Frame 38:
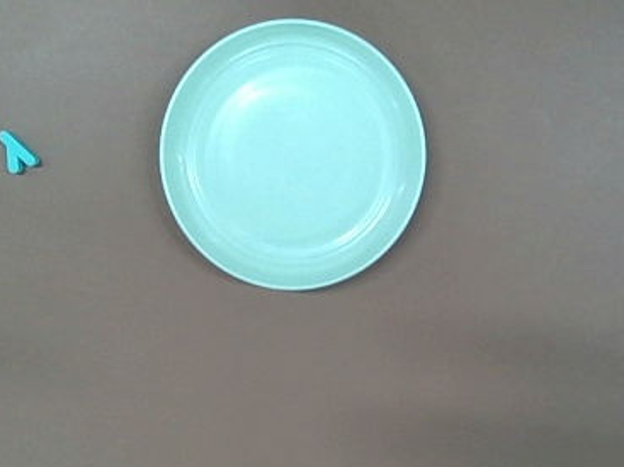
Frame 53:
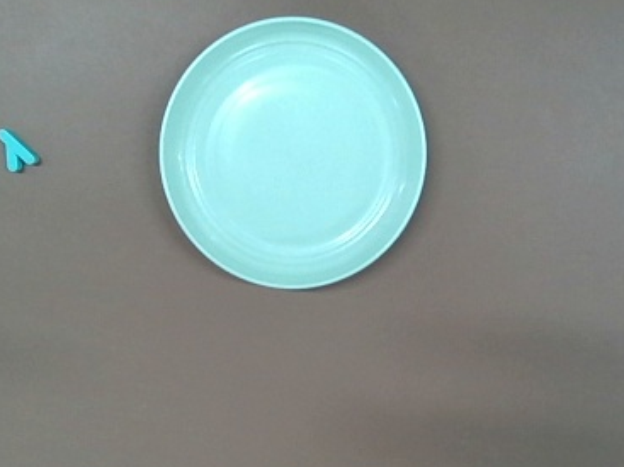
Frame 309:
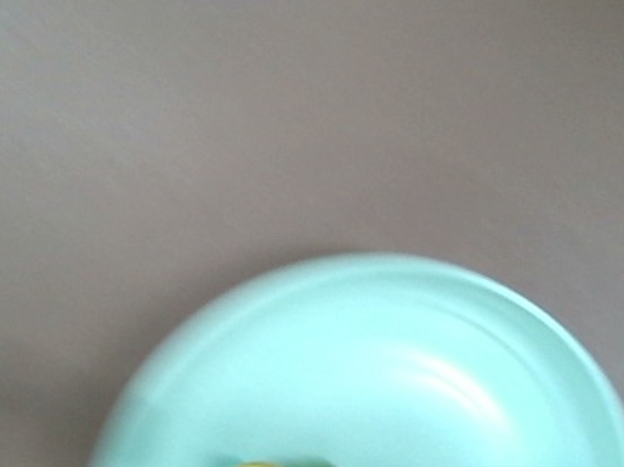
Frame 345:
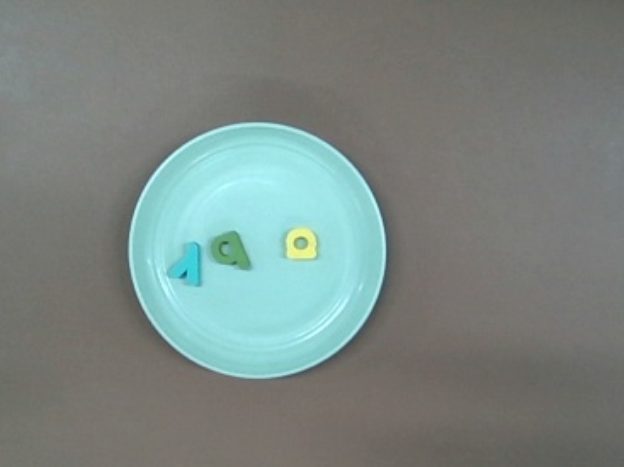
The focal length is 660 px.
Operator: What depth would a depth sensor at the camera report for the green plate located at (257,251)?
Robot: 20.8 inches.
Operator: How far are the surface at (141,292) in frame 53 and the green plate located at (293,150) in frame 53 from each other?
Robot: 6.7 inches.
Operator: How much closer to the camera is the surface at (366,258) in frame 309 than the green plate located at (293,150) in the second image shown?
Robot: 10.5 inches.
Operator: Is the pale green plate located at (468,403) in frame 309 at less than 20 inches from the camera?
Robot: Yes.
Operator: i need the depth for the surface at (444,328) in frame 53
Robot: 21.2 inches.
